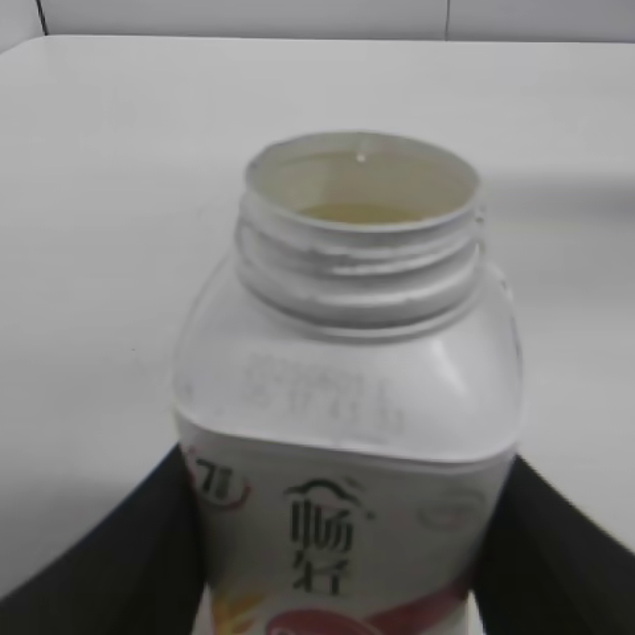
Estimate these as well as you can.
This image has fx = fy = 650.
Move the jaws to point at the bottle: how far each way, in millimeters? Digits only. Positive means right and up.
-7, +28
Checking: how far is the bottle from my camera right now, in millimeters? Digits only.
88
